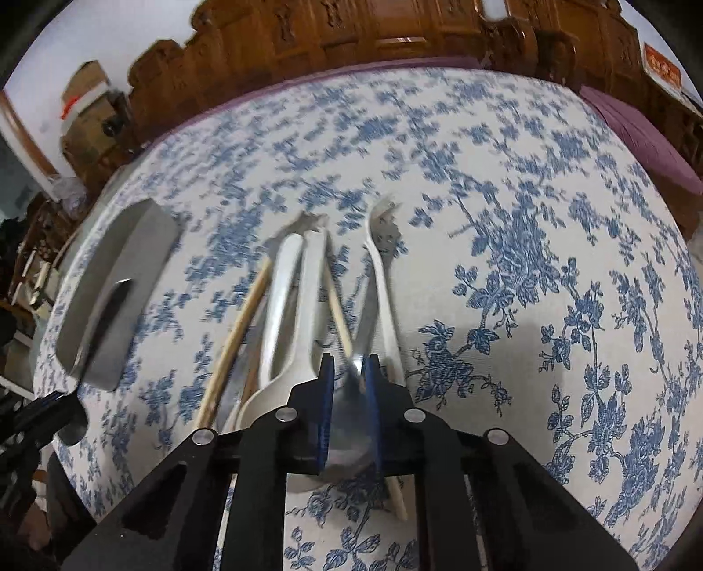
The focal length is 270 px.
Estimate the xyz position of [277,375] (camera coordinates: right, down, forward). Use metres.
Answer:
(-0.040, 0.044, 0.144)

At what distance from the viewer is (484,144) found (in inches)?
8.39

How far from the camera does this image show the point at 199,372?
16.8cm

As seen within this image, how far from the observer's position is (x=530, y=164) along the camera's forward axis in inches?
7.41

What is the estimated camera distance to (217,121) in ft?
1.57

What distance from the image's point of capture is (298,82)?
0.82 metres

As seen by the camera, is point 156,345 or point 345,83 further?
point 345,83

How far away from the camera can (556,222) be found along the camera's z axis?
0.509 ft

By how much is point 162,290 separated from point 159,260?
37mm

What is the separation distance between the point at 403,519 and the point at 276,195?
0.27 m

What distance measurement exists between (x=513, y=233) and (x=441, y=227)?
0.172 ft

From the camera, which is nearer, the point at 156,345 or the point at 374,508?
the point at 374,508

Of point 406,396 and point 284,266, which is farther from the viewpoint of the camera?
point 284,266

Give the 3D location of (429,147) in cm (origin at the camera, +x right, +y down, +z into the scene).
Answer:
(7.6, -14.3, 22.5)

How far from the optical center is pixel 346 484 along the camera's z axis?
0.12 metres

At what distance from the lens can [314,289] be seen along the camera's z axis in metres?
0.15

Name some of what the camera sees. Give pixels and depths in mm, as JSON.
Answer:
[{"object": "white fork", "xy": [382, 272], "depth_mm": 166}, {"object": "metal spoon", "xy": [352, 421], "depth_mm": 125}]

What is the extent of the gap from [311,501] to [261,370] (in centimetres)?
8.1
